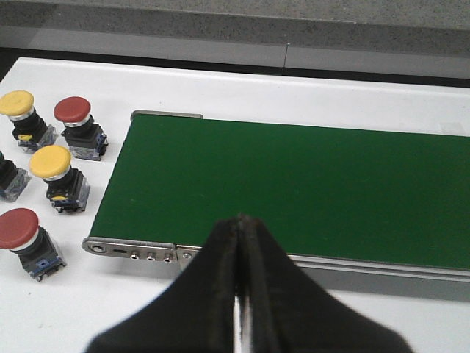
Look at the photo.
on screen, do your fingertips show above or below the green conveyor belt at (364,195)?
below

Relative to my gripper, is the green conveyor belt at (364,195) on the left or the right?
right

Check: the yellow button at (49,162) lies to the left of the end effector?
yes

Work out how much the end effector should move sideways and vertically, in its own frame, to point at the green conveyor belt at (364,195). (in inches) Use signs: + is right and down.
(4.9, 3.0)

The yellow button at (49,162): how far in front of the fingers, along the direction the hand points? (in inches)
9.1

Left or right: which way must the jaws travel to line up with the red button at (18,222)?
left

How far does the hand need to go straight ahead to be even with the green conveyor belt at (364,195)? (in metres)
0.208

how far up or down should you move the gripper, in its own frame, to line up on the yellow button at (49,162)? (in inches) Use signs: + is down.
2.0

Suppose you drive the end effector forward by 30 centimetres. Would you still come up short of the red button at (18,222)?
no

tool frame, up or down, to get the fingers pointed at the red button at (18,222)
down

